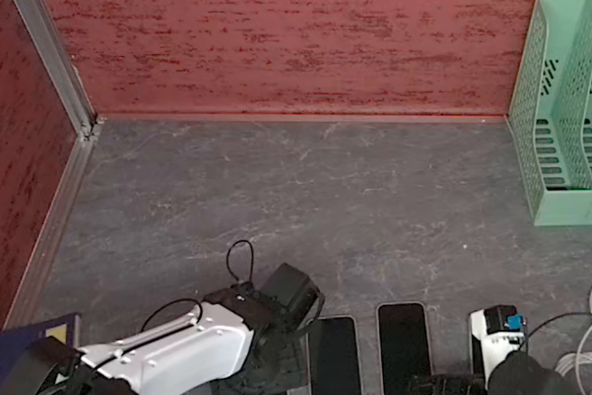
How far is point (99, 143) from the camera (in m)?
1.202
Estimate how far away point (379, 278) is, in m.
1.022
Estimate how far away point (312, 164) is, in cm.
116.6
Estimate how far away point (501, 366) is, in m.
0.639
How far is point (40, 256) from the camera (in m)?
1.098
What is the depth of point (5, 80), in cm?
101.2
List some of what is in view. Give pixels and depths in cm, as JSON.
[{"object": "green file organizer rack", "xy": [567, 105], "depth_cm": 118.1}]
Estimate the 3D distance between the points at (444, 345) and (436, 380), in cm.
23.3
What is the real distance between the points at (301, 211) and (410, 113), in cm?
31.5
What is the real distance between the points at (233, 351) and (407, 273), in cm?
44.8
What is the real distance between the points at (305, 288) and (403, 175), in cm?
43.1
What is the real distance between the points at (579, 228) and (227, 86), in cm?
67.8
